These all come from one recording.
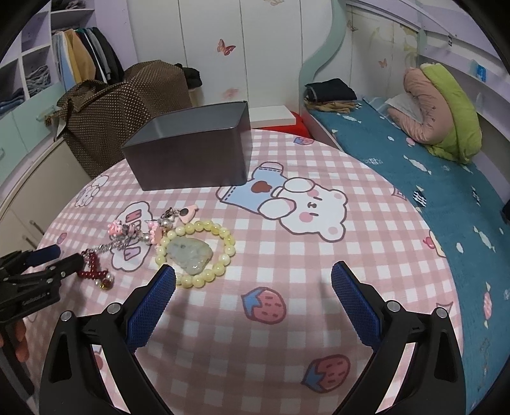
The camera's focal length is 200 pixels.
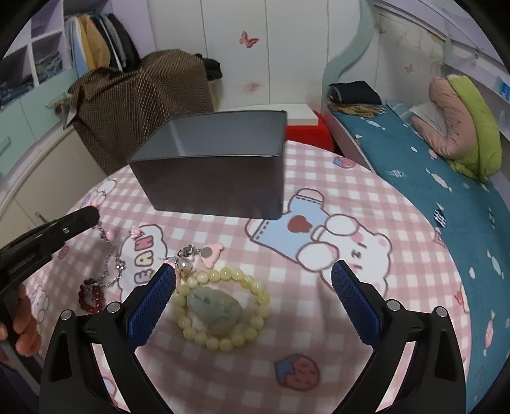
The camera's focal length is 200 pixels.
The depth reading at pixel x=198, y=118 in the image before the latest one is 24.4 cm.
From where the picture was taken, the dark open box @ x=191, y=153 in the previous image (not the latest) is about 18.8 cm away.
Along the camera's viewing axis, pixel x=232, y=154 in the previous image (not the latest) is 18.7 cm out.
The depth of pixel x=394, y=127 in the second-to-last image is 94.4 cm.
